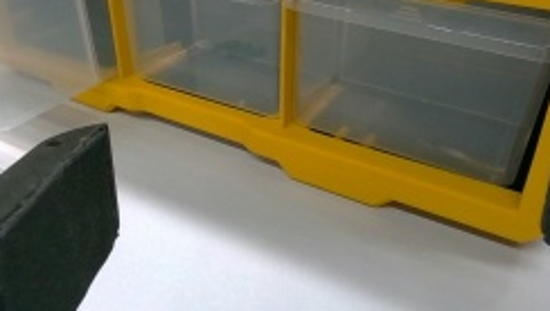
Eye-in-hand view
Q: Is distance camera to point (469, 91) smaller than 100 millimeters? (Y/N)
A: N
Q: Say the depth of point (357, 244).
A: 222 millimeters
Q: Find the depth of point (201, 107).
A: 288 millimeters
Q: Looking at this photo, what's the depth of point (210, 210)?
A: 243 millimeters
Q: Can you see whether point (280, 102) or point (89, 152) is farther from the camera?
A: point (280, 102)
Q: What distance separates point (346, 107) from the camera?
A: 246 millimeters
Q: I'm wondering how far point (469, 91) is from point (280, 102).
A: 95 millimeters
